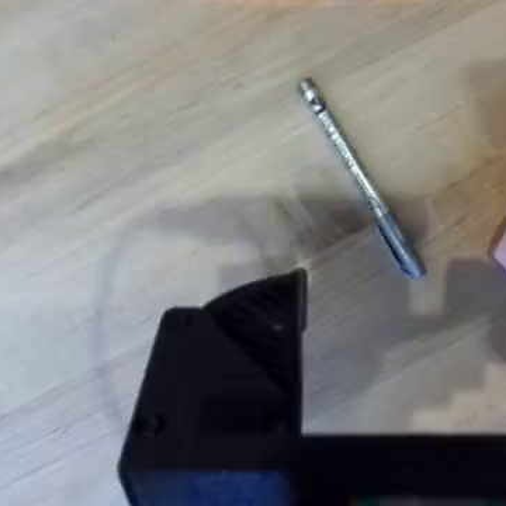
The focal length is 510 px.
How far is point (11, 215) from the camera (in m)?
0.31
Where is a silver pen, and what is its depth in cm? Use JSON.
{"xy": [404, 252], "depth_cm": 31.6}
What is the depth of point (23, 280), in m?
0.31
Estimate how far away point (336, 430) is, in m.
0.32
